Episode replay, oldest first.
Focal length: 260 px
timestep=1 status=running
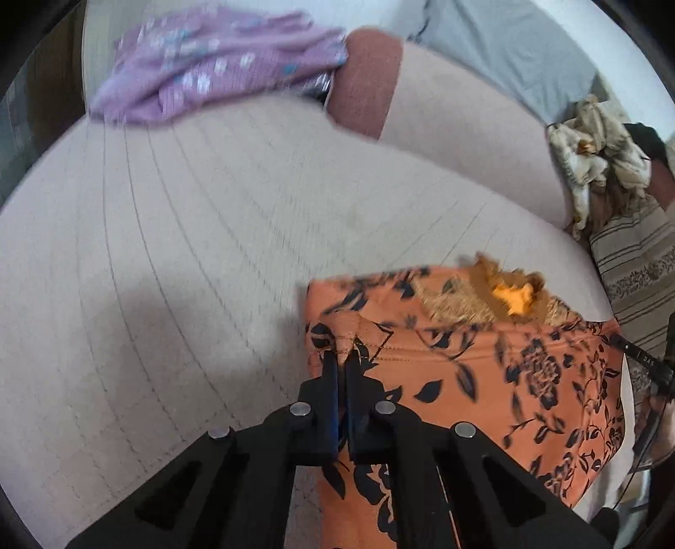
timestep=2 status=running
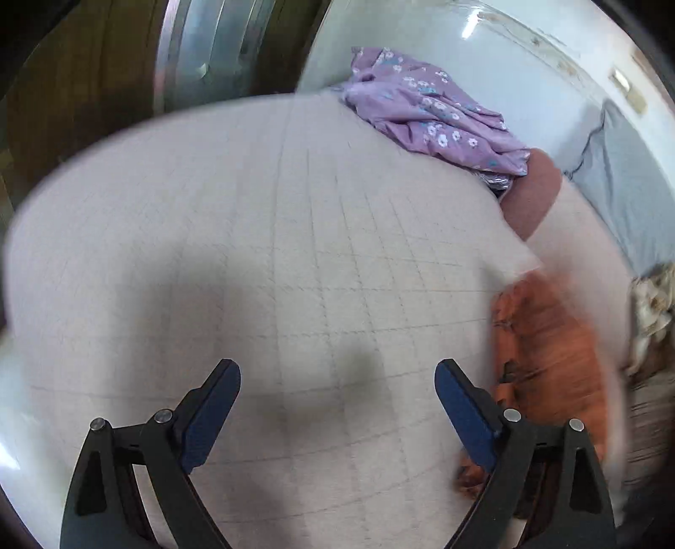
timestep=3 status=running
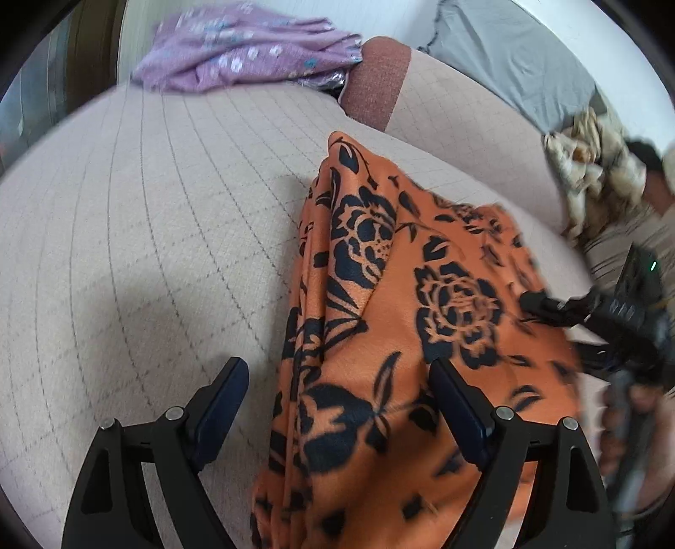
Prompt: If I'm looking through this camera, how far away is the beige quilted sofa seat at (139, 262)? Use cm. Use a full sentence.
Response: The camera is separated from the beige quilted sofa seat at (139, 262) by 12.9 cm.

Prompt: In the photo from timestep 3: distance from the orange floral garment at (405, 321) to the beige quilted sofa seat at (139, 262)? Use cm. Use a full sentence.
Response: Taking depth into account, the orange floral garment at (405, 321) and the beige quilted sofa seat at (139, 262) are 16.4 cm apart.

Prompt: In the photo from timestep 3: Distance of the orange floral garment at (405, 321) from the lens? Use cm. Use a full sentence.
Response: The orange floral garment at (405, 321) has a depth from the camera of 11.7 cm.

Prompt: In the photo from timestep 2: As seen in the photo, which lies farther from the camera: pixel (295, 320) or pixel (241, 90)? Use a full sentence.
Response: Between pixel (295, 320) and pixel (241, 90), the object deeper in the scene is pixel (241, 90).

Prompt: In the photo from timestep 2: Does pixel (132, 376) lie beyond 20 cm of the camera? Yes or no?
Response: no

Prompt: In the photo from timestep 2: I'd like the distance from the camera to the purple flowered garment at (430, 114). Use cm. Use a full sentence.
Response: The camera is separated from the purple flowered garment at (430, 114) by 41.7 cm.

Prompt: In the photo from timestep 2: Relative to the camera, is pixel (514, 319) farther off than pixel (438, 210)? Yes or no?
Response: no

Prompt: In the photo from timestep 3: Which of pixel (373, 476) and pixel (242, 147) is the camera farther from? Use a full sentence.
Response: Of pixel (373, 476) and pixel (242, 147), the camera is farther from pixel (242, 147).

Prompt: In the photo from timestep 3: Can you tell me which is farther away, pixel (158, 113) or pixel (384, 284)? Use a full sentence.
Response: Between pixel (158, 113) and pixel (384, 284), the more distant from the lens is pixel (158, 113).

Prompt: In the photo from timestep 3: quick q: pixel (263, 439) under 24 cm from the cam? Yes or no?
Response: yes

